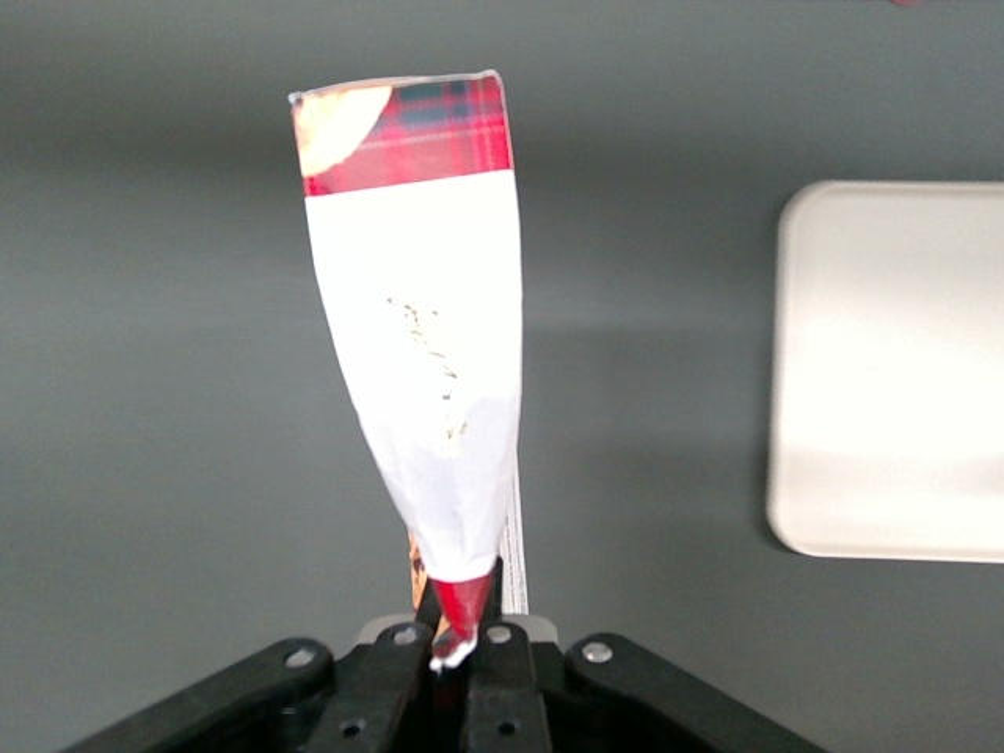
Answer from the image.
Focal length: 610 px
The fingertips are 29 cm off the table.
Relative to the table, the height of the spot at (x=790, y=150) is 0 cm.
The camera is 44 cm above the table.
